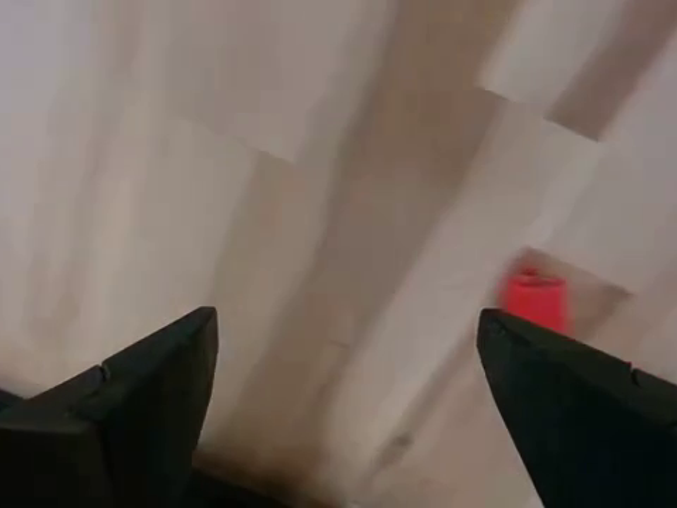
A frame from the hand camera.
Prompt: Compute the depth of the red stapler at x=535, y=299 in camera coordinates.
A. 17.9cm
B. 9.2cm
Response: A

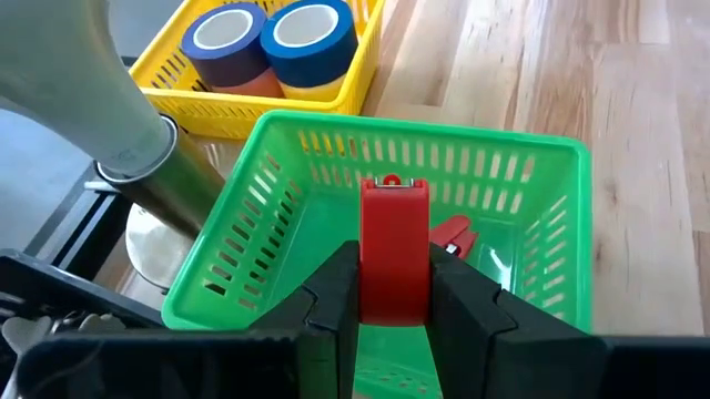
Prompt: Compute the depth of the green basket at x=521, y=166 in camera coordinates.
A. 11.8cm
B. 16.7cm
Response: B

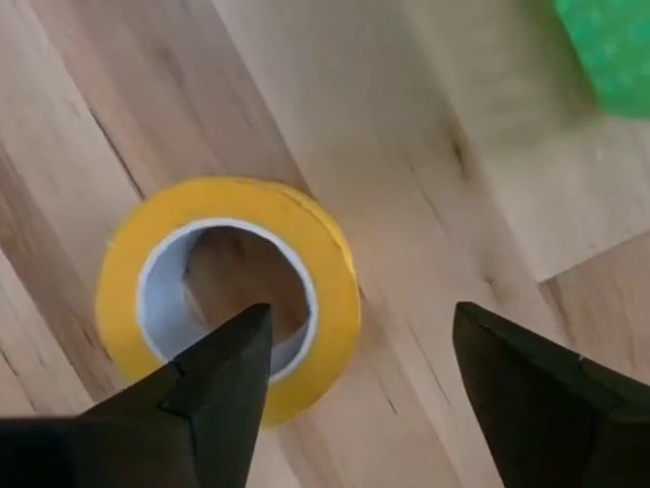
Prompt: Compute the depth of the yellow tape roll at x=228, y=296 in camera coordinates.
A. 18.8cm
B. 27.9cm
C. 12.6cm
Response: C

